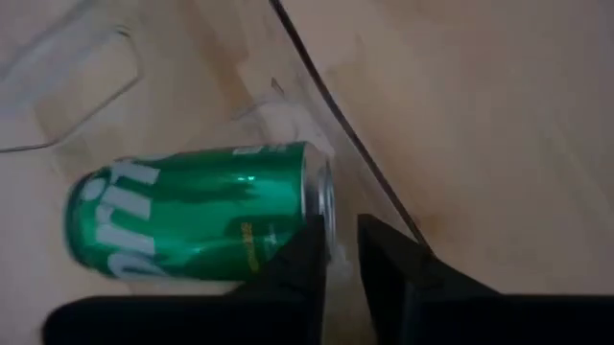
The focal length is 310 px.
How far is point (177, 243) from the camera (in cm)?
12.5
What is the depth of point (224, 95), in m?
0.197
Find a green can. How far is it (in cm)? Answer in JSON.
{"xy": [190, 215], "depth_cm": 12.4}
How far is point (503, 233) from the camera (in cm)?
17.2
